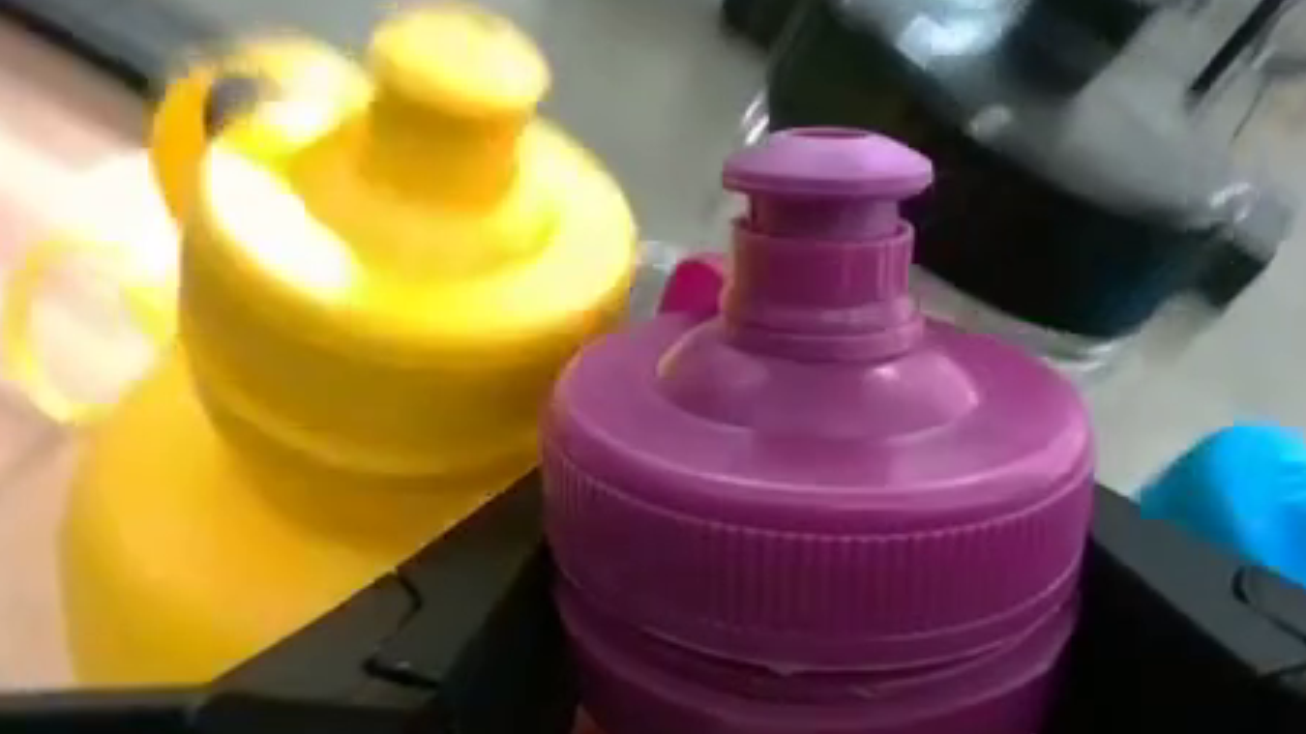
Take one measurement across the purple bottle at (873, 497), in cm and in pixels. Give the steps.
Physical span ≈ 4.2 cm
Opposite edges: (547, 497), (1092, 497)
Span in the image = 1092 - 547 = 545 px
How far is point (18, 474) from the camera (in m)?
0.248
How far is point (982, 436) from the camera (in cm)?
7.0
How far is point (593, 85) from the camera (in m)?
2.190
